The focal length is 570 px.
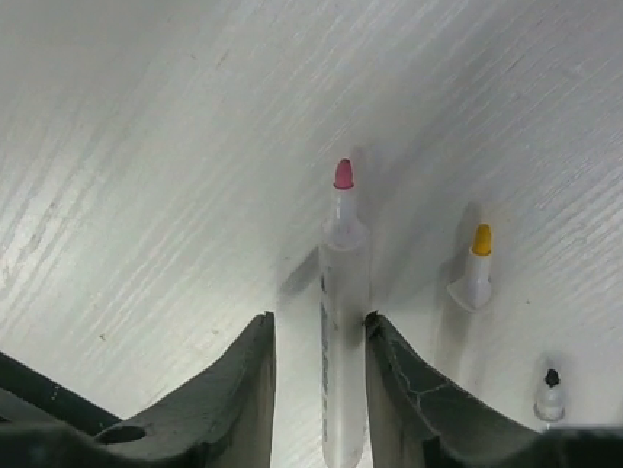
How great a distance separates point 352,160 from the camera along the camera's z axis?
0.429ft

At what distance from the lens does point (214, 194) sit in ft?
0.464

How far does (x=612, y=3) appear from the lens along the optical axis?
10.6cm

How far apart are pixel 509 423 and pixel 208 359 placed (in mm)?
114

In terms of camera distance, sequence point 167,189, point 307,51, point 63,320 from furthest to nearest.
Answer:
1. point 63,320
2. point 167,189
3. point 307,51

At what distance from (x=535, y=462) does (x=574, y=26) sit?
0.097 m

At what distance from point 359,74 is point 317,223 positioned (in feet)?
0.126

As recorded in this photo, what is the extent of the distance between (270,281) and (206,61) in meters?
0.059

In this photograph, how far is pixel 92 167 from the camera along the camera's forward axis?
14.3cm

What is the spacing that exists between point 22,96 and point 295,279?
0.079m

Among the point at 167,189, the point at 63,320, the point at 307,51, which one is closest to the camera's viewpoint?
the point at 307,51

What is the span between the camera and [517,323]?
0.149m

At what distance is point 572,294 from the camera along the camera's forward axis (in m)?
0.141

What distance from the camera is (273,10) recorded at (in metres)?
0.116

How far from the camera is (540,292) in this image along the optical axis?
143 millimetres

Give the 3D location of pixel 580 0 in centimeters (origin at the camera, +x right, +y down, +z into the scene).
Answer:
(5.1, -4.4, 10.6)

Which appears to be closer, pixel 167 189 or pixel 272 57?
pixel 272 57

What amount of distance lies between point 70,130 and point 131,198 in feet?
0.070

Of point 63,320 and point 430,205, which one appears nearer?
point 430,205

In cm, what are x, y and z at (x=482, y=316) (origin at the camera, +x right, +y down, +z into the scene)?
(4.4, 2.1, 14.4)

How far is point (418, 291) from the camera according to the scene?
14.8cm

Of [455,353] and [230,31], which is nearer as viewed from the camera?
[230,31]

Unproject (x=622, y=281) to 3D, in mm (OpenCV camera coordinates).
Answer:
(77, 12, 137)
